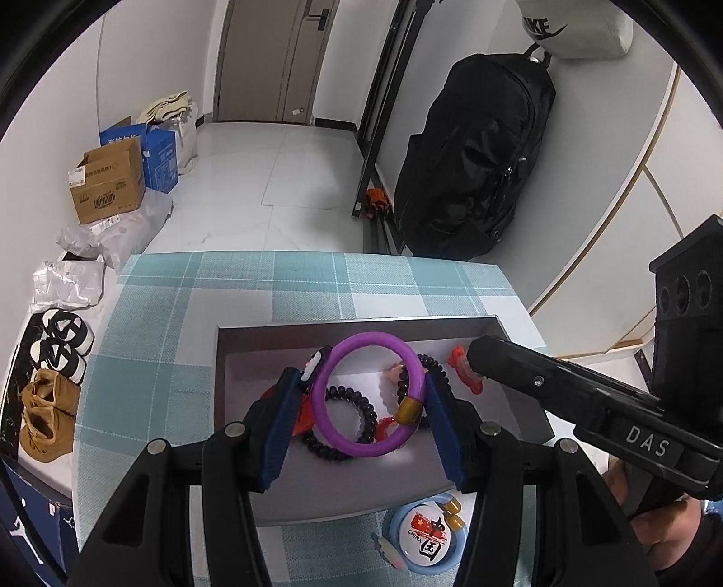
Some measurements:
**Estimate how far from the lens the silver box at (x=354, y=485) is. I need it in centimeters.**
14.2

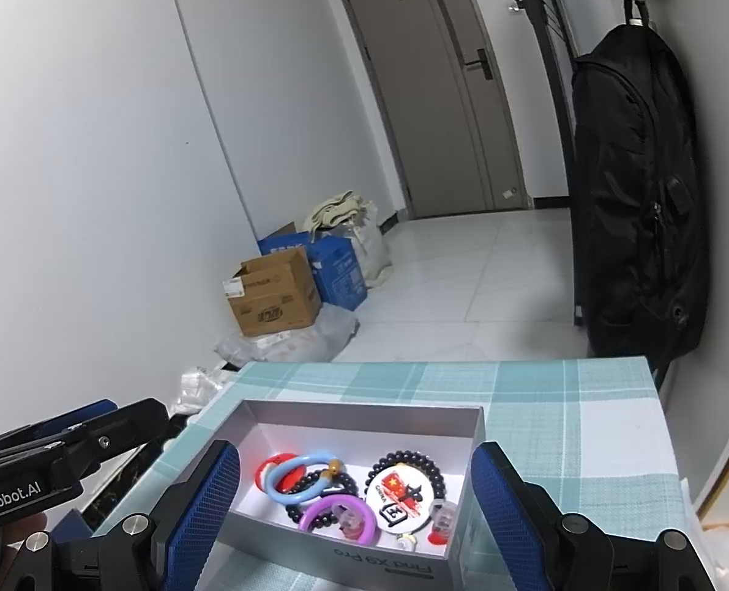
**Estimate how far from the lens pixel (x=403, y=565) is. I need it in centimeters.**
12.9

